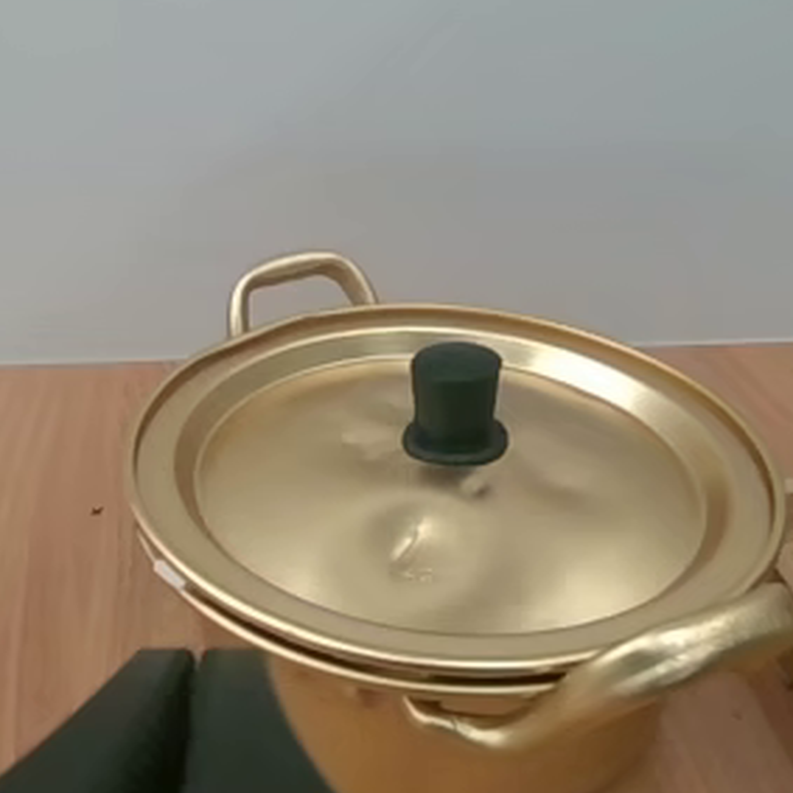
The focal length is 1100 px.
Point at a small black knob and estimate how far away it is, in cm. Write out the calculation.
Location: (455, 376)
Opposite edges: (455, 343), (455, 463)
Span in pixels = 463 − 343 = 120 px
Real span ≈ 3.1 cm
Distance = focal length × real span ÷ span in pixels = 1100 × 3.1 ÷ 120 = 28.4 cm
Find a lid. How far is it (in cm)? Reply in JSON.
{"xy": [413, 488], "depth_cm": 27.3}
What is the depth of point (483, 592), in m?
0.247
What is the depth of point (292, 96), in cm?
44.4
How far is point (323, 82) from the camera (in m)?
0.443
